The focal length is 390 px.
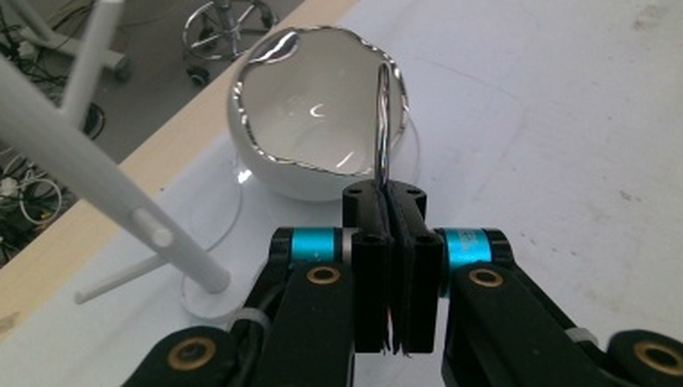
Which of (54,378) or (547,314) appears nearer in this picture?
(547,314)

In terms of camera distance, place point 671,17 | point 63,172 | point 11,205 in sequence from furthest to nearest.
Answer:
point 11,205 → point 671,17 → point 63,172

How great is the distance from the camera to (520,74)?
0.399 meters

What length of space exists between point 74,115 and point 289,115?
200mm

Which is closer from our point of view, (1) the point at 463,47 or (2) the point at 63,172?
(2) the point at 63,172

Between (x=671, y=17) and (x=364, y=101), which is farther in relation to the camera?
(x=671, y=17)

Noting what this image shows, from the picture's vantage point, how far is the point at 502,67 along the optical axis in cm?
40.5

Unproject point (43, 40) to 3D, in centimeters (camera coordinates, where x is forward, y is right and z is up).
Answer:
(142.7, -109.6, 56.5)

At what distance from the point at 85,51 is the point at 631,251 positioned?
14.41 inches

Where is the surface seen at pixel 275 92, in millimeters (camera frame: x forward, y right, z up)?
(308, -52, 80)

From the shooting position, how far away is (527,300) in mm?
64

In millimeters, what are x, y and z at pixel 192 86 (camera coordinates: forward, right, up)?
(1358, -519, 372)

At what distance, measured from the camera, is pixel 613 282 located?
0.286m

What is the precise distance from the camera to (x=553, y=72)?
1.299 ft

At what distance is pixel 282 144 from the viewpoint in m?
0.345

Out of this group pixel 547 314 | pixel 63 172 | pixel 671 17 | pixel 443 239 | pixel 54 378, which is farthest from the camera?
pixel 671 17

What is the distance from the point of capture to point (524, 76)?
0.397 metres

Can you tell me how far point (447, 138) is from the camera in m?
0.364

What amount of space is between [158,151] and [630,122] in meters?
0.460

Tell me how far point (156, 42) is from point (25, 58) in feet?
1.539

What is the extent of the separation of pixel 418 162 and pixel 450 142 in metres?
0.045

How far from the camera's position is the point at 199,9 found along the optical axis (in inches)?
59.40

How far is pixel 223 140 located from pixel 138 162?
0.321 ft
